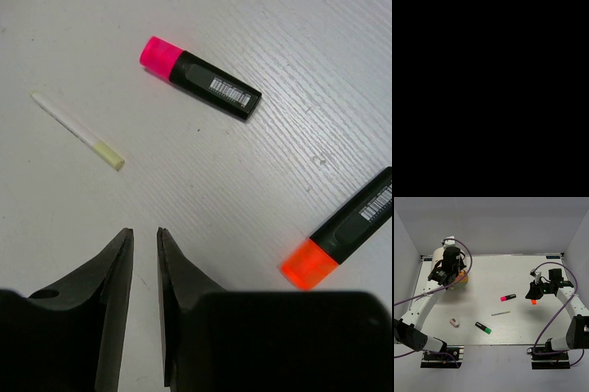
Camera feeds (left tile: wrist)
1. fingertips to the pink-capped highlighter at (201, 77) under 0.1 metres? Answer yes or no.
no
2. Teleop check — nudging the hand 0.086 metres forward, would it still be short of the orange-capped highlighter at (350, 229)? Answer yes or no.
no
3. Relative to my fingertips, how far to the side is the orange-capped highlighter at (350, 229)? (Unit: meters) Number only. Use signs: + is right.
+0.140
